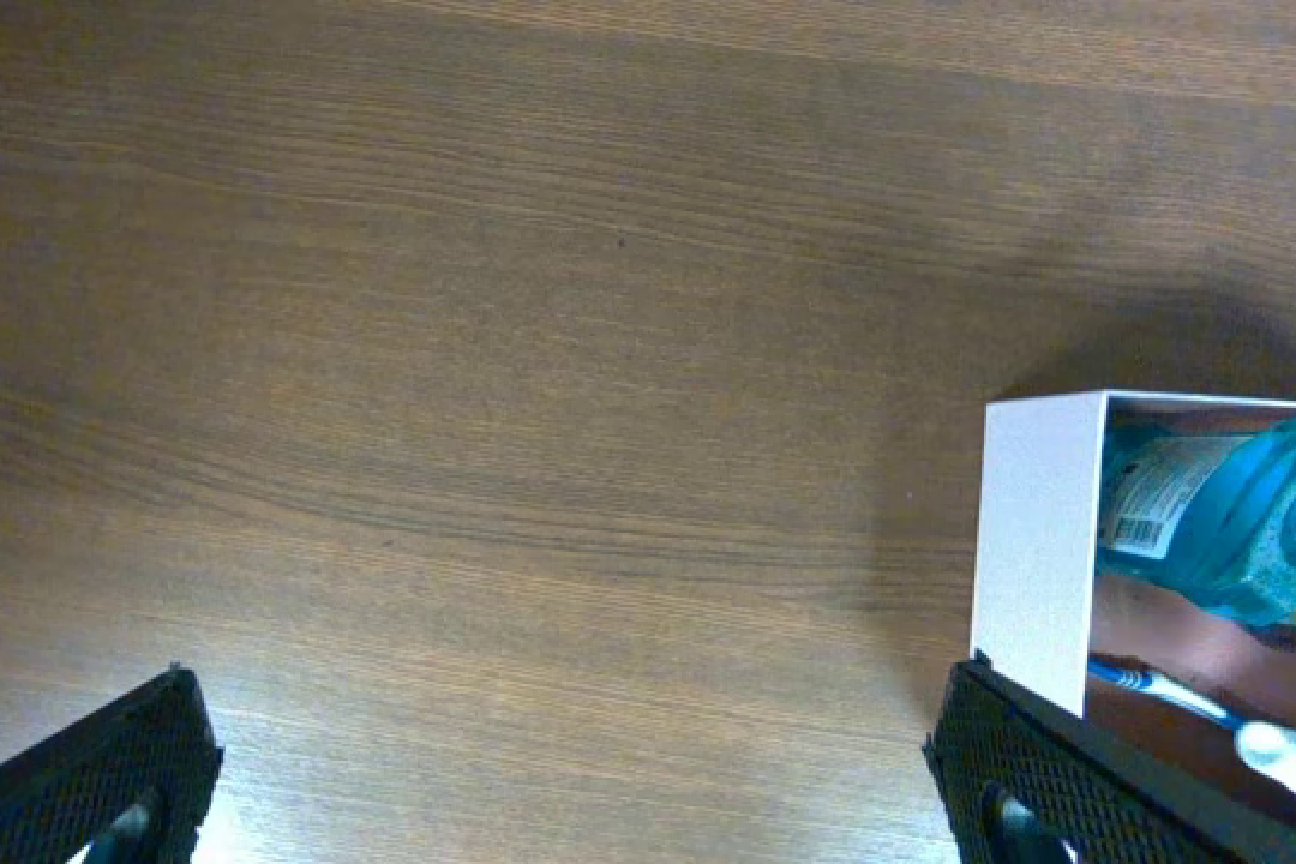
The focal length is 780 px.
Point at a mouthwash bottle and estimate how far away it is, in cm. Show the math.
Location: (1220, 529)
Opposite edges: (1221, 435), (1221, 615)
Size in pixels = 615 - 435 = 180 px
Physical size ≈ 6.8 cm
Depth = focal length × physical size / size in pixels = 780 × 6.8 / 180 = 29.5 cm
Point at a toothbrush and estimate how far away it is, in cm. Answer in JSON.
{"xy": [1146, 682], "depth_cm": 37.6}
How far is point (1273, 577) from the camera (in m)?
0.25
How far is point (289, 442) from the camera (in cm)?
40.2
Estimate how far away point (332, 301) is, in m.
0.40
